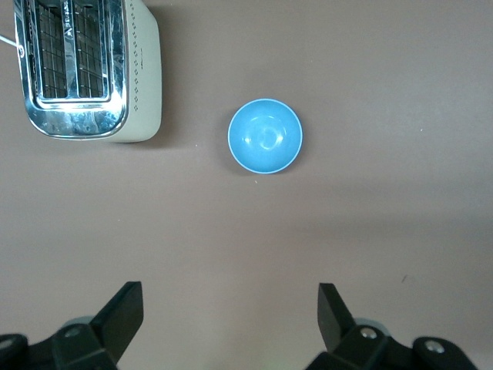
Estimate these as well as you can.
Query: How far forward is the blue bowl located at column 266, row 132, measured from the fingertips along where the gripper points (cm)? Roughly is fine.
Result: Projected onto the approach axis, the distance from the fingertips to the blue bowl located at column 266, row 132 comes to 42 cm.
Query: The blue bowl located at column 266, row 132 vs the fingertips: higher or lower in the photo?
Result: In the photo, the blue bowl located at column 266, row 132 appears higher than the fingertips.
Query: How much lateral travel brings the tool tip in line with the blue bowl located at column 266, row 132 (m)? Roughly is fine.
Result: The sideways correction needed to align the end effector with the blue bowl located at column 266, row 132 is 0.04 m to the right.
